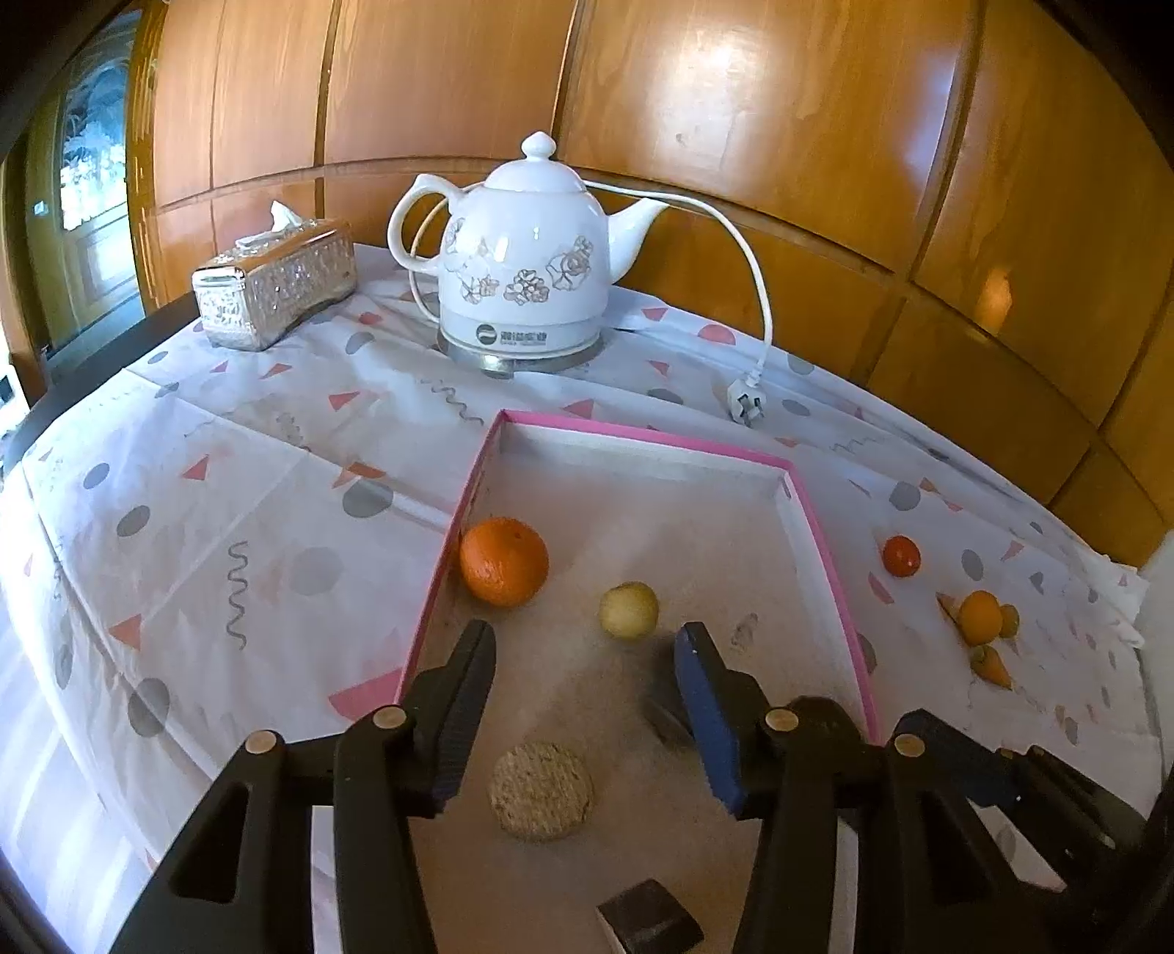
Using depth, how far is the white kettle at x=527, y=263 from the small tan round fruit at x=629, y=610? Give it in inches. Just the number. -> 9.8
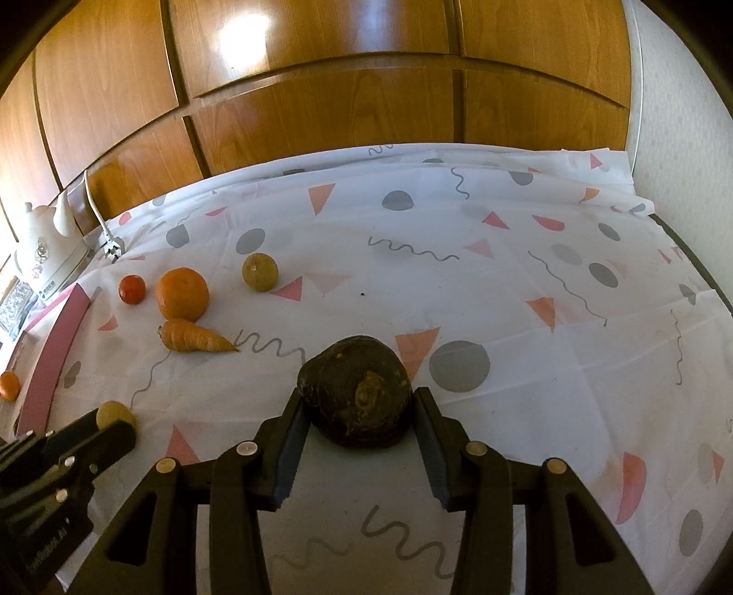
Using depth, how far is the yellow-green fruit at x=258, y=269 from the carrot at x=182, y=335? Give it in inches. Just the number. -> 2.6
